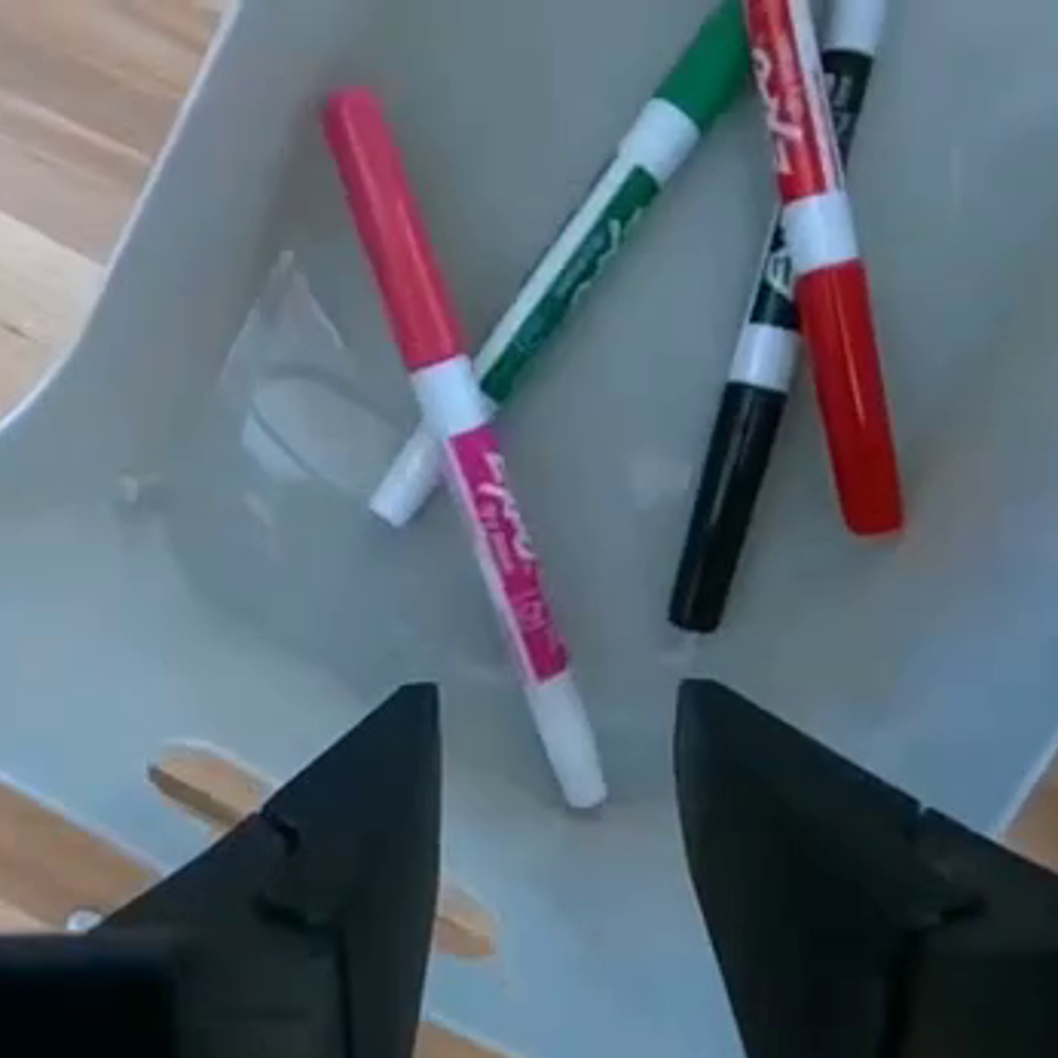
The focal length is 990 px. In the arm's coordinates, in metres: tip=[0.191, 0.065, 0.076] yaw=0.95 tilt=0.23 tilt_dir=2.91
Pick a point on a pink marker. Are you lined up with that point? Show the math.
Pink marker: pixel (451, 460)
Going straight down, the gripper lands at: (569, 582)
Gap right in the picture: about -0.022 m
Gap up in the picture: about 0.024 m
Picture right, in the arm's axes = (cos(yaw), sin(yaw)) = (cos(0.95), sin(0.95)) = (0.582, 0.813)
Picture up, in the arm's axes = (-sin(yaw), cos(yaw)) = (-0.813, 0.582)
Move = gap right * picture right + gap up * picture up = -0.022 * (0.582, 0.813) + 0.024 * (-0.813, 0.582) = (-0.032, -0.004) m
Target = tip + move = (0.191, 0.065) + (-0.032, -0.004) = (0.159, 0.061) m
Distance to move = sqrt((-0.032)^2 + (-0.004)^2) = 0.032 m
Lined up (within 0.02 m)? 0.032 >= 0.02, so no
